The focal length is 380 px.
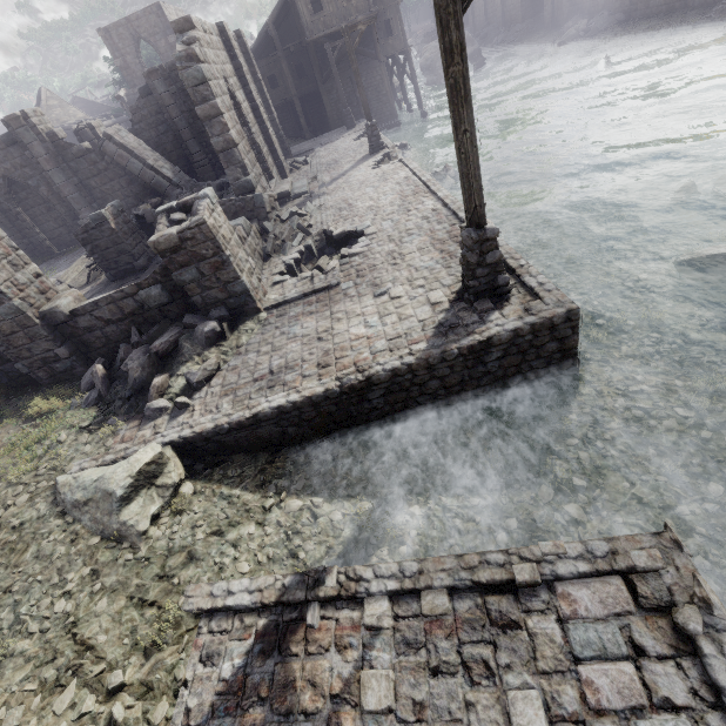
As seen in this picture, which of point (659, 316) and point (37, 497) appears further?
point (659, 316)

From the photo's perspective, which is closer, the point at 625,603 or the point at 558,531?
the point at 625,603

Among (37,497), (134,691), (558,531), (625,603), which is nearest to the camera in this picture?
(625,603)

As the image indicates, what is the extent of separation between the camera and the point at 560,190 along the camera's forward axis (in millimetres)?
13385

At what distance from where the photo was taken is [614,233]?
34.1 ft

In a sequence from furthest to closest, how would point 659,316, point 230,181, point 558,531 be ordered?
point 230,181, point 659,316, point 558,531

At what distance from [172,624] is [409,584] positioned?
297cm

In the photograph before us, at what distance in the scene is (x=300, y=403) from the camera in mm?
6236

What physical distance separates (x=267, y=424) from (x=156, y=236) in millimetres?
4688

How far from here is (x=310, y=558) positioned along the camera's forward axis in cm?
530

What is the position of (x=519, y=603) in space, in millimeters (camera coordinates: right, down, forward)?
(1597, 2441, 3830)

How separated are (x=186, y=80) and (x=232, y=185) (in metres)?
3.16

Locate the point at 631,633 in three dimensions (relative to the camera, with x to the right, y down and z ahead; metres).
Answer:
(2.43, 2.45, 3.40)

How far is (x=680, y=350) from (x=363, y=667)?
7352mm

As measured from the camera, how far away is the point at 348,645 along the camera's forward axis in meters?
4.04

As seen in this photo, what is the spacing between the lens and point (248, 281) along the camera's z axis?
29.1 feet

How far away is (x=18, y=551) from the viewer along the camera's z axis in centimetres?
557

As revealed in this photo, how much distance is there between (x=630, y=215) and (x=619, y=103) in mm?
13396

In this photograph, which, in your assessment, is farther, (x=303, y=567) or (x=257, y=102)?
(x=257, y=102)

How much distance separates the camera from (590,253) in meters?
9.95

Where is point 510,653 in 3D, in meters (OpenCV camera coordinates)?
(1.40, 2.75, 3.57)

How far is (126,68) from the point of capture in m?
33.1

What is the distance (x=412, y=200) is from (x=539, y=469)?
9078 mm
